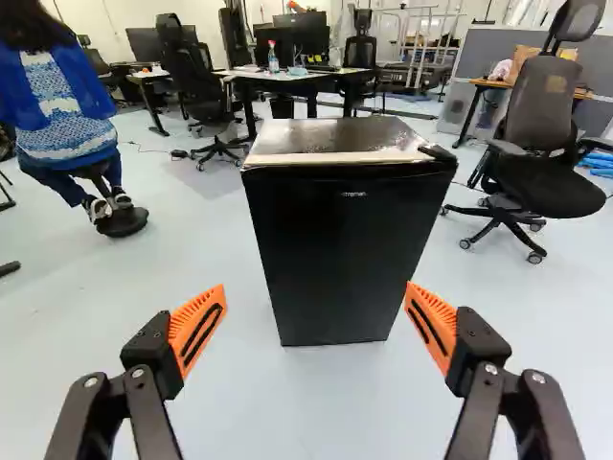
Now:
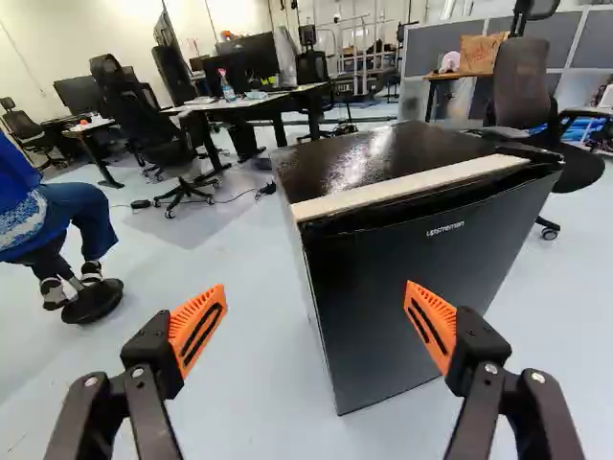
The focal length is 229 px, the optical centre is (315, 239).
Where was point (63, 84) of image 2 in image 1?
[133, 32]
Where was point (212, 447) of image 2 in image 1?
hidden
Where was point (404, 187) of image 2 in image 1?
[327, 158]
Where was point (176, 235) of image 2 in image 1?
[202, 186]
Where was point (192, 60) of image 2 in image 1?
[254, 26]
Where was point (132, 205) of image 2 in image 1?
[172, 153]
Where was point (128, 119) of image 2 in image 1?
[180, 74]
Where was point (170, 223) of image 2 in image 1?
[199, 175]
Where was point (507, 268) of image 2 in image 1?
[419, 249]
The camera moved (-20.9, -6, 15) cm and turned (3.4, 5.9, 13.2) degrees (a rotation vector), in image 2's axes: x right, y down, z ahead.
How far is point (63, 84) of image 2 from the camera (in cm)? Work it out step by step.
In image 1: (133, 32)
Lens distortion: too large to triangulate
Estimated depth ~ 209.8 cm
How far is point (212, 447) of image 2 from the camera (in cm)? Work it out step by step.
In image 1: hidden, so can't triangulate
Estimated depth ~ 75.3 cm
